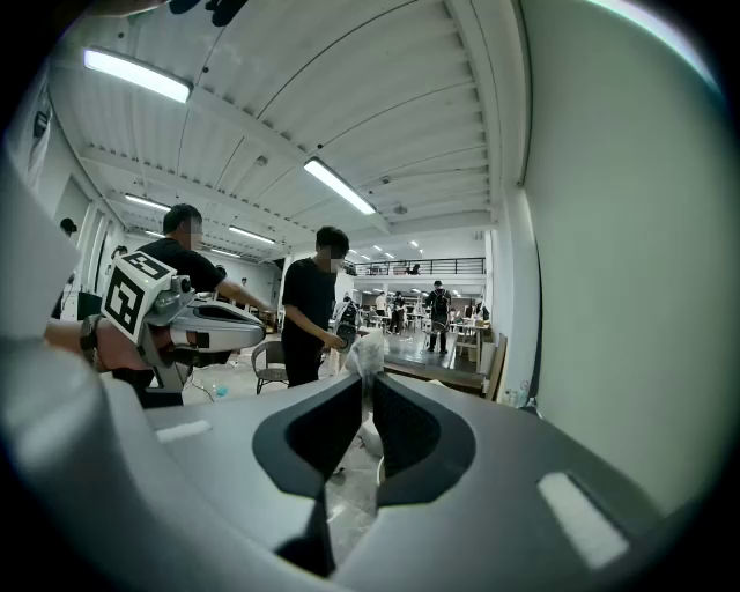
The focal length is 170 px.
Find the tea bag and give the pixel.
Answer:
(367,350)

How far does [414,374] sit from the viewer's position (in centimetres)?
260.8

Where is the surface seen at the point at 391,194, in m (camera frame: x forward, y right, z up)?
(2.462, 0.322, 1.436)

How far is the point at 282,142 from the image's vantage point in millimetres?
1439

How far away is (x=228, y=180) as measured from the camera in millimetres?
2058

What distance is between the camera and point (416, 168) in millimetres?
1851

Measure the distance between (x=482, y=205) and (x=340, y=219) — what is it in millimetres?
2639

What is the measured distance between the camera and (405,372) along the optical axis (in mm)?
2661

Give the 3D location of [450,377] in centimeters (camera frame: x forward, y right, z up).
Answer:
(246.4, 127.0, -139.7)

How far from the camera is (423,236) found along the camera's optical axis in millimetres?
3261

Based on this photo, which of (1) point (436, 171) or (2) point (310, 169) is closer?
(2) point (310, 169)

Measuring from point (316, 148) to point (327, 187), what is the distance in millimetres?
802

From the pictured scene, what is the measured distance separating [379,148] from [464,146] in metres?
0.91

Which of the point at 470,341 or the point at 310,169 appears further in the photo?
the point at 470,341

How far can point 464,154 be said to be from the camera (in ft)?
4.95

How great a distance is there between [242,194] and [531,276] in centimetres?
423.7

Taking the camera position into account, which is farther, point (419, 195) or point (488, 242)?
point (488, 242)

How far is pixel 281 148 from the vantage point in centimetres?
148.6
